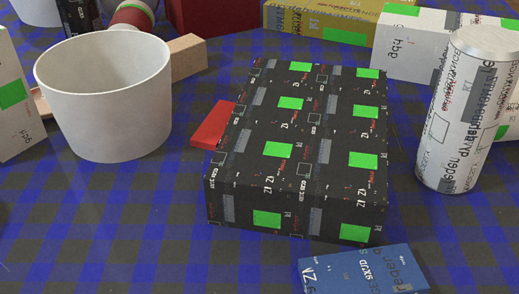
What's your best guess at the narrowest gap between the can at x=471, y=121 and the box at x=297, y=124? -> Approximately 3.0 centimeters
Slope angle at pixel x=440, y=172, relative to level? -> Approximately 90 degrees
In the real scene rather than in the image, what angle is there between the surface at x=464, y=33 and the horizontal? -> Approximately 0 degrees
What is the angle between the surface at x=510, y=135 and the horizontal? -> Approximately 68 degrees
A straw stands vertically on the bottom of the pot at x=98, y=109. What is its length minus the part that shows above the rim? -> Approximately 7.5 centimeters
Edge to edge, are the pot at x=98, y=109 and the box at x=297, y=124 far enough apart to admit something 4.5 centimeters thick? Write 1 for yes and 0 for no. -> 1
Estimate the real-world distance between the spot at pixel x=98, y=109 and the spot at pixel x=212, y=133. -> Approximately 11.1 centimeters
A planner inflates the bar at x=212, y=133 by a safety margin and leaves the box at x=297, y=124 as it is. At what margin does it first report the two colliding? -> Approximately 0.9 centimeters
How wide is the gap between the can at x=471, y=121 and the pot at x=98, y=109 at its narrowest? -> Approximately 22.6 centimeters
